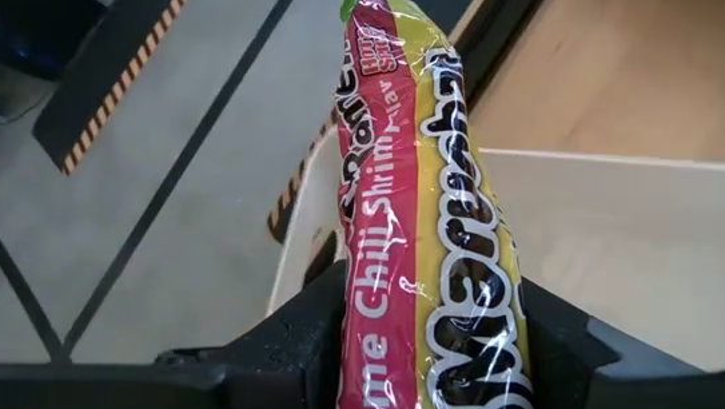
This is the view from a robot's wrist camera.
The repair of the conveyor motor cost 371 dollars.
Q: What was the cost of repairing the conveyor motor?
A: The repair of the conveyor motor cost 371 dollars.
Q: Judging from the image, how far is the spot at column 106, row 326 from the green-pink noodle packet seen at column 410, row 185? Reply in plain English.
A: Roughly 68.0 inches.
Q: Report the depth value at the green-pink noodle packet seen at column 410, row 185. Reply in plain English.
A: Looks like 3.2 inches.
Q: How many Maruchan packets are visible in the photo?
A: One packet
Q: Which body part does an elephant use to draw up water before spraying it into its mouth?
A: An elephant uses its trunk to draw up water.
Q: Guess how far the spot at column 107, row 185 is from the lens. Reply in plain English.
A: The camera is 67.3 inches from the spot at column 107, row 185.
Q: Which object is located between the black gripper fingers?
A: A shiny Maruchan packet is between the black gripper fingers.
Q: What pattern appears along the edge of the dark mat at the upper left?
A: Diagonal orange and black stripes
